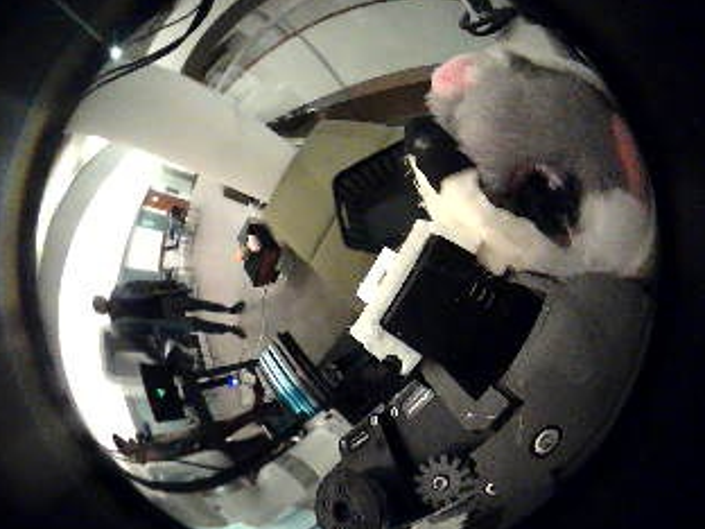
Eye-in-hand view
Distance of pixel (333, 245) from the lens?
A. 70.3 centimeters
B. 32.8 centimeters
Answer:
A
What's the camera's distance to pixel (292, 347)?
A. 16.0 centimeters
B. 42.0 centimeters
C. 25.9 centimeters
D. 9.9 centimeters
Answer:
B
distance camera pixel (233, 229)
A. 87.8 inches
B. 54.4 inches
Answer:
A
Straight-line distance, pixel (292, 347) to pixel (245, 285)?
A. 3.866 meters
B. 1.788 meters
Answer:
B
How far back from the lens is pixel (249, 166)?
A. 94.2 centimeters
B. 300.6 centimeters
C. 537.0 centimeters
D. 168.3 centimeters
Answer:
A
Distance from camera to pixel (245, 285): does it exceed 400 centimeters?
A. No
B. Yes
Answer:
A
